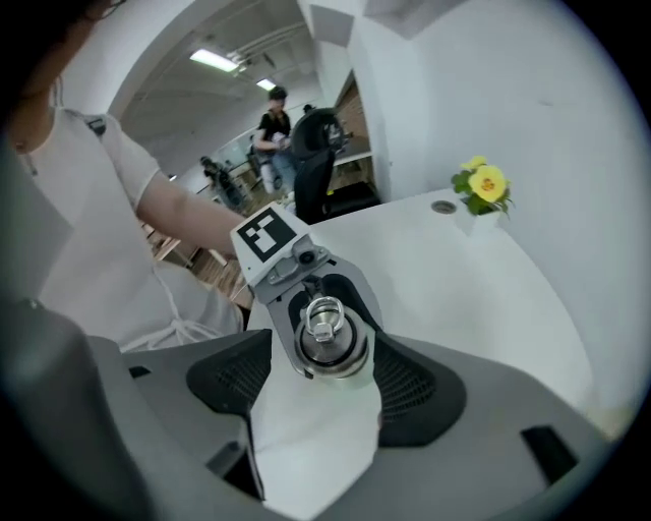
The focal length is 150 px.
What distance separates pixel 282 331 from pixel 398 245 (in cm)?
26.9

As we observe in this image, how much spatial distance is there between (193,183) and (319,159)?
4.545m

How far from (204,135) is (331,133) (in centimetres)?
434.5

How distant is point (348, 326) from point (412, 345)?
42 millimetres

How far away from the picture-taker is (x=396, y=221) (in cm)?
35.2

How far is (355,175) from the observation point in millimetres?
2342

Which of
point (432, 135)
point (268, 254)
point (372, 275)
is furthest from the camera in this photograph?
point (432, 135)

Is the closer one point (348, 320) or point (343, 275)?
point (348, 320)

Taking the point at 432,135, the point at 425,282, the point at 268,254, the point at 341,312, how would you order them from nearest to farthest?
the point at 341,312, the point at 268,254, the point at 425,282, the point at 432,135

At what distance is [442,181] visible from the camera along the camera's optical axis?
53.9 cm

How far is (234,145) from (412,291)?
14.534 ft

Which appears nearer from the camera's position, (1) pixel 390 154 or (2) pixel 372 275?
(2) pixel 372 275

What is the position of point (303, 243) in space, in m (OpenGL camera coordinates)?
(-0.024, 0.016, -0.164)

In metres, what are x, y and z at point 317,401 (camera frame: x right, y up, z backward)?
(-0.011, -0.199, -0.168)

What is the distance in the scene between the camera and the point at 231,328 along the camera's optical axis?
29.3 centimetres

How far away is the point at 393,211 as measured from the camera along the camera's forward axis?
38.1 cm

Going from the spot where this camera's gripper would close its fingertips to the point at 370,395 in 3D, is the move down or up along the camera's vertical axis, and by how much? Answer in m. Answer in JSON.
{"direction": "down", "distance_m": 0.125}

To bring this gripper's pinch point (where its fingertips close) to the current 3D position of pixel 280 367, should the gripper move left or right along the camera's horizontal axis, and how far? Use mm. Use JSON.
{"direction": "left", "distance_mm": 67}

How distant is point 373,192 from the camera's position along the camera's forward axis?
99.1cm

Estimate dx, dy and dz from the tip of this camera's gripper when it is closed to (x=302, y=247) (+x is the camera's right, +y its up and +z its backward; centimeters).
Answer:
(-1.8, 6.4, -5.4)

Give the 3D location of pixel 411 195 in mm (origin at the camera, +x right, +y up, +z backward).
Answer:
(465, 341, -739)

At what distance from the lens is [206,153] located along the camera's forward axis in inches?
111.45

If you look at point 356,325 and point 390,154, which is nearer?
point 356,325

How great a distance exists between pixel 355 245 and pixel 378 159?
0.749 metres

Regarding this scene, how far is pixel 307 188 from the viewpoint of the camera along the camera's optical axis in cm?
48.4

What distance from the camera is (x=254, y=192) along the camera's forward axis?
3.588 metres

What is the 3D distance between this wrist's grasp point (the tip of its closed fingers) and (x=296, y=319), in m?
0.064
